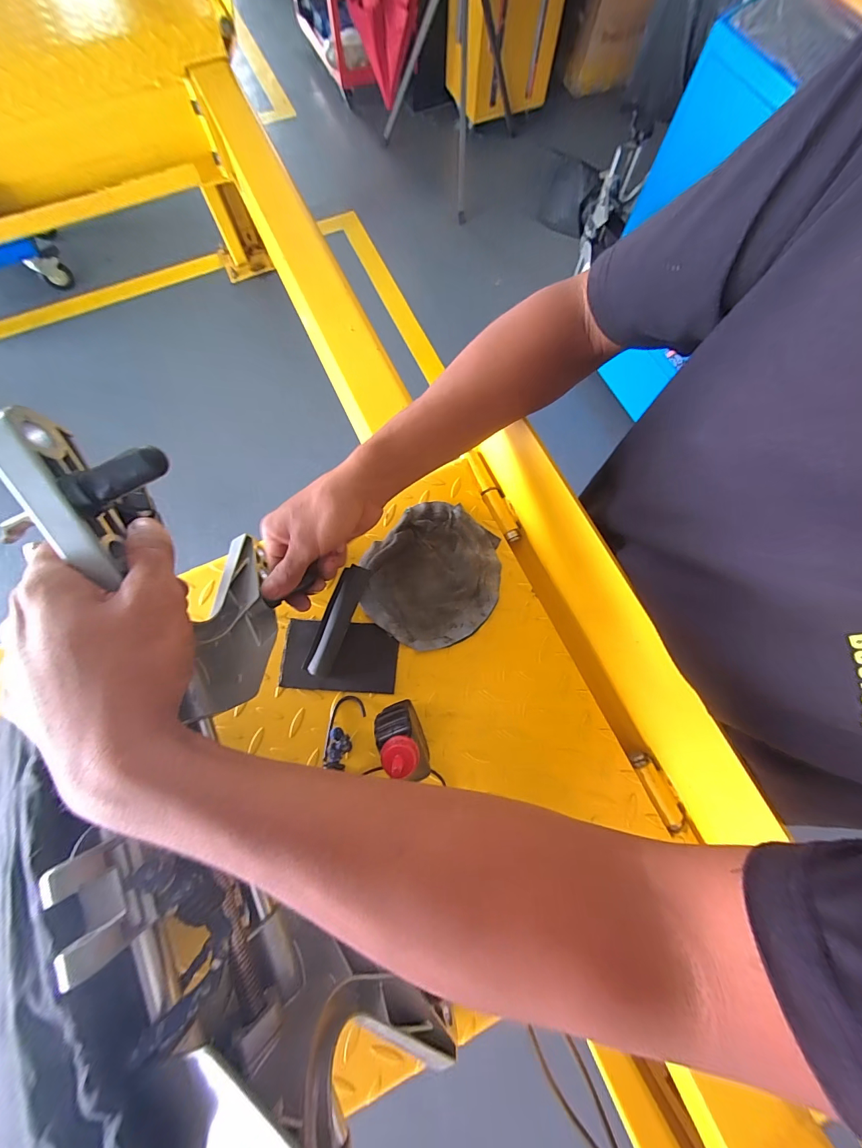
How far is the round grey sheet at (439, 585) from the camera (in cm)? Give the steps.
Edges: (430, 501), (430, 651)
Real size ≈ 16.2 cm
Size in the image = 651 - 501 = 150 px
Focal length ≈ 380 px
Depth = focal length · real size / size in the image = 380 · 16.2 / 150 = 41.0 cm
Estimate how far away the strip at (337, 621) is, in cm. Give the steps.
Edges: (359, 566), (314, 676)
Real size ≈ 12.3 cm
Size in the image = √((359 - 314)² + (676 - 566)²) = 119 px
Depth = focal length · real size / size in the image = 380 · 12.3 / 119 = 39.3 cm
